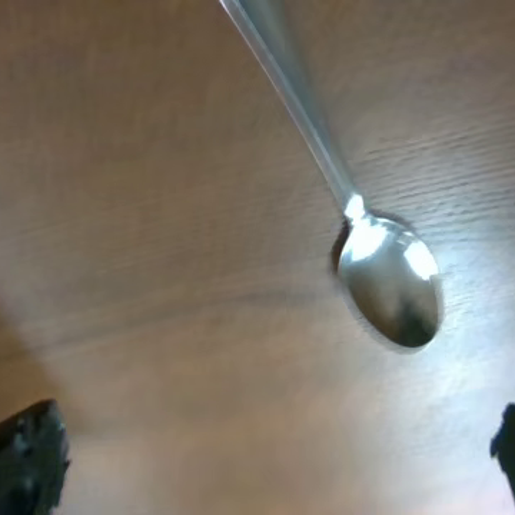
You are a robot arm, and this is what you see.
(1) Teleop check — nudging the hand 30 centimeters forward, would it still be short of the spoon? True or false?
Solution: False.
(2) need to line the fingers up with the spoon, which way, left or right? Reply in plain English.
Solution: Right, that's it.
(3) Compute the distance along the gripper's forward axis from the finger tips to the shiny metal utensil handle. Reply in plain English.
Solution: Approximately 11.3 centimeters.
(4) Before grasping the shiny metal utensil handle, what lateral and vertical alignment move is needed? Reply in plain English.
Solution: You'd go 0.7 centimeters to the left and 7.2 centimeters up.
